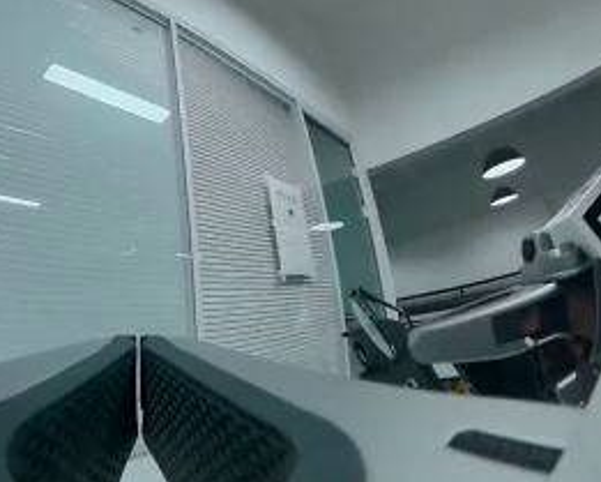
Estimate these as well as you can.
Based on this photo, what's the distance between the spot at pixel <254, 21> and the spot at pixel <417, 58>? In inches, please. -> 64.1
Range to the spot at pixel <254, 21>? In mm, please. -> 2132
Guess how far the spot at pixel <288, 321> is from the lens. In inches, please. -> 61.1
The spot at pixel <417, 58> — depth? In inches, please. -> 119.6
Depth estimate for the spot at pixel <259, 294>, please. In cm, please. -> 139.8
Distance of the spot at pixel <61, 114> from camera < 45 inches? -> Yes.
